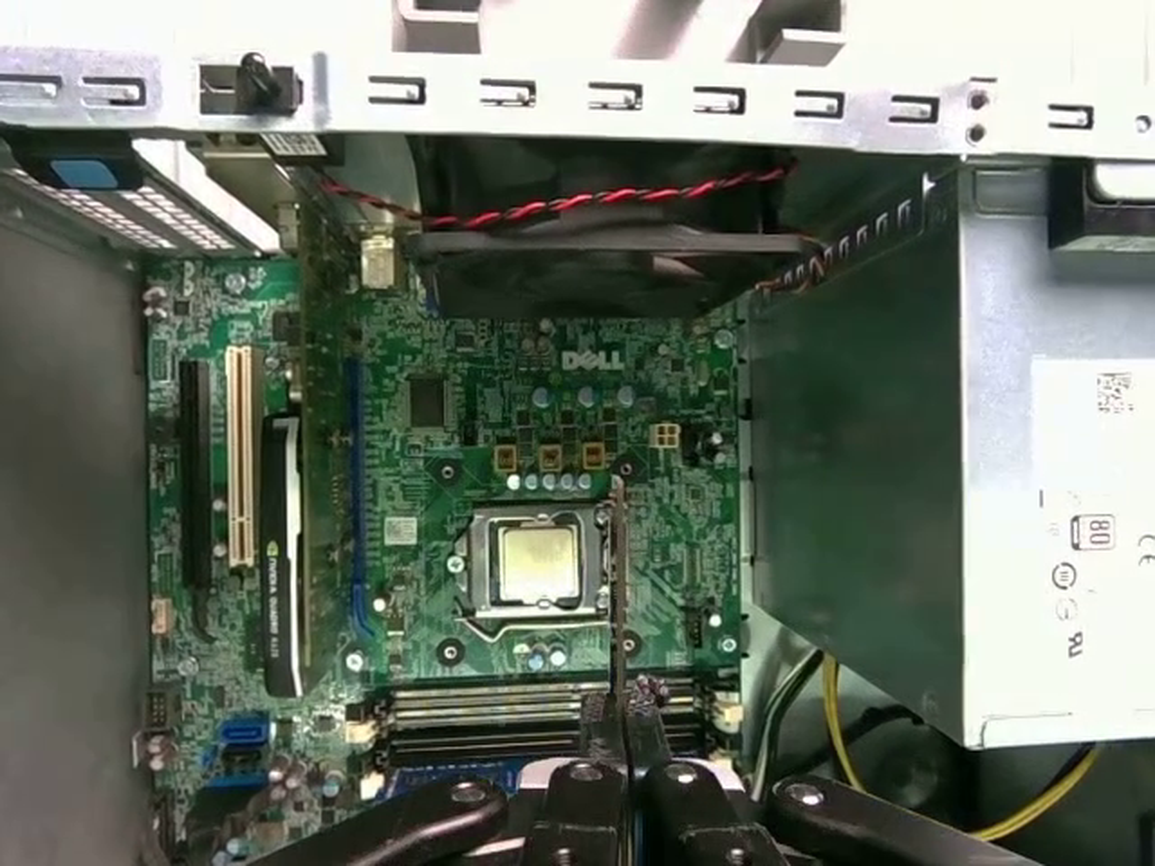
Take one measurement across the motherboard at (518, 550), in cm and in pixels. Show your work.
Actual size: about 24.3 cm
Opposite edges: (150, 550), (737, 550)
Size in pixels = 737 - 150 = 587 px
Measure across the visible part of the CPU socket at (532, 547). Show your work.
Actual size: about 4.7 cm
Opposite edges: (531, 504), (534, 618)
Size in pixels = sqrt((534 - 531)^2 + (618 - 504)^2) = 114 px
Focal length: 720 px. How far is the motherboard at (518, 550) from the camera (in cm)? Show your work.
Distance = focal length * actual size / size in pixels = 720 * 24.3 / 587 = 29.8 cm
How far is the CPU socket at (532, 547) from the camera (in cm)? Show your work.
Distance = focal length * actual size / size in pixels = 720 * 4.7 / 114 = 29.7 cm
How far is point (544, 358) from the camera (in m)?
0.303
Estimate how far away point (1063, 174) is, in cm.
16.6
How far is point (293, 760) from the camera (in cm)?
29.1
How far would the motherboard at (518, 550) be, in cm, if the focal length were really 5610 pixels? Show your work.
Distance = focal length * actual size / size in pixels = 5610 * 24.3 / 587 = 232.2 cm
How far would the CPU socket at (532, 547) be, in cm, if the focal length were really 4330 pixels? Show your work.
Distance = focal length * actual size / size in pixels = 4330 * 4.7 / 114 = 178.5 cm
